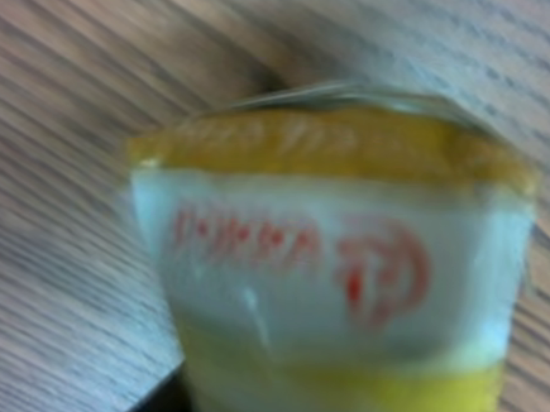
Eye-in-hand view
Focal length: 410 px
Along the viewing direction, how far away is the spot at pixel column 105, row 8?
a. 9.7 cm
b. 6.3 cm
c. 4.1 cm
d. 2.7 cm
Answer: a
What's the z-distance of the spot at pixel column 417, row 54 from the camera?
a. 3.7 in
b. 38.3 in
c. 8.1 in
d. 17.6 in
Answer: a
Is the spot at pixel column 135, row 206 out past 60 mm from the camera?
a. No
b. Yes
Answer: b
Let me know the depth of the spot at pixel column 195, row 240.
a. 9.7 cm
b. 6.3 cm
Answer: a
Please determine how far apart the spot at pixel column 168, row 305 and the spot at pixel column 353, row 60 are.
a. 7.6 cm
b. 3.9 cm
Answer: a
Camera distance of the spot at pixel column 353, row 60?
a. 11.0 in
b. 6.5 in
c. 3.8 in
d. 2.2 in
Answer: c
